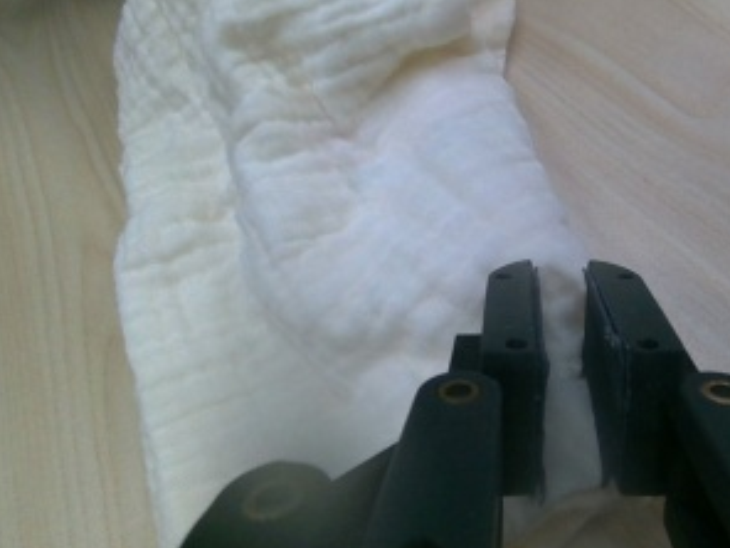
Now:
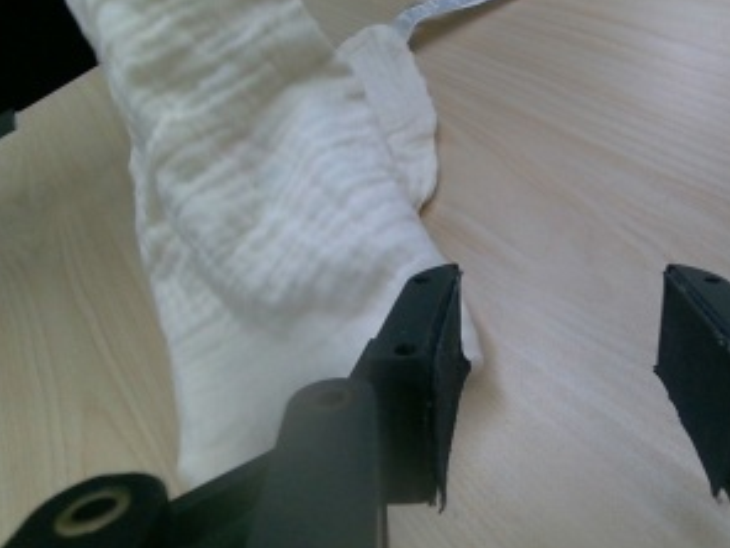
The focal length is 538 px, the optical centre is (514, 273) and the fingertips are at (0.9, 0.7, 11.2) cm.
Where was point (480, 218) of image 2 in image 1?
[610, 50]
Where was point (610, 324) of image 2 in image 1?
out of view
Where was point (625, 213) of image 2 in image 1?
out of view
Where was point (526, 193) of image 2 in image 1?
[678, 24]
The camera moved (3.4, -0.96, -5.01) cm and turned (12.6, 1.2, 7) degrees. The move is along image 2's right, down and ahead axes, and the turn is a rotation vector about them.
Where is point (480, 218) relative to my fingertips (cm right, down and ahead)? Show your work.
Match in image 1: (610, 50)
Lens distortion: small
Corrected for the turn = (610, 50) rotated by (-12.6, -1.2, -7) degrees = (574, 171)
Shift in x = 574 - 480 = 94 px
Pixels from centre = 574 - 514 = 60 px
Depth = (focal length * move right - pixels from centre * move ahead) / shift = (538 * 3.4 - 60 * (-5.01)) / 94 = (1829.2 - (-300.6)) / 94 = 2129.8 / 94 = 22.7 cm
Right of the camera = (x - centre x) * depth / focal length = (480 - 514) * 22.7 / 538 = -1.4 cm
Down from the camera = (y - centre y) * depth / focal length = (218 - 273) * 22.7 / 538 = -2.3 cm
Offset = (right, down, depth) - fingertips = (-1.4, -2.3, 22.7) - (0.9, 0.7, 11.2) = (-2.3, -3.0, 11.5) cm
Between the fingers? no
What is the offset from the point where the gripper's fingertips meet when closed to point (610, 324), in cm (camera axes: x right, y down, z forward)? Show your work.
Match in image 1: out of view, so can't triangulate
Depth: about 17.4 cm
Right of the camera = (x - centre x) * depth / focal length = (610 - 514) * 17.4 / 538 = 3.1 cm
Down from the camera = (y - centre y) * depth / focal length = (324 - 273) * 17.4 / 538 = 1.6 cm
Offset = (right, down, depth) - fingertips = (3.1, 1.6, 17.4) - (0.9, 0.7, 11.2) = (2.2, 0.9, 6.2) cm
Between the fingers? no
